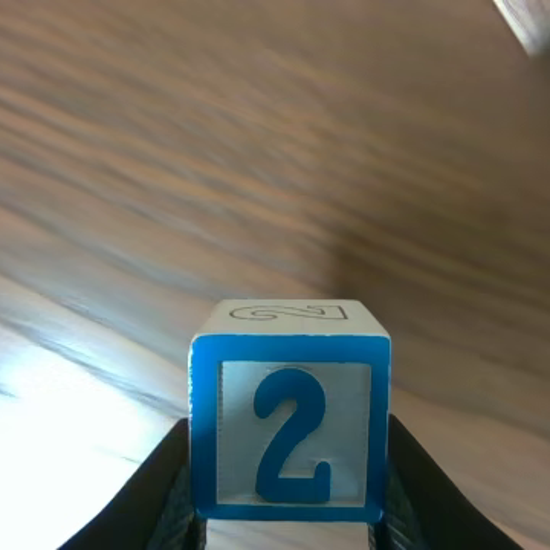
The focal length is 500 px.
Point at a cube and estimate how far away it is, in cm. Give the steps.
Location: (289, 356)
Endpoints: (191, 410), (388, 410)
Span in the image = 388 − 191 = 197 px
True span ≈ 3.1 cm
Depth = focal length × true span ÷ span in the image = 500 × 3.1 ÷ 197 = 7.9 cm
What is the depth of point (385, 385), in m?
0.077
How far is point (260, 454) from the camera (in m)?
0.078
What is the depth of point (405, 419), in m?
0.148
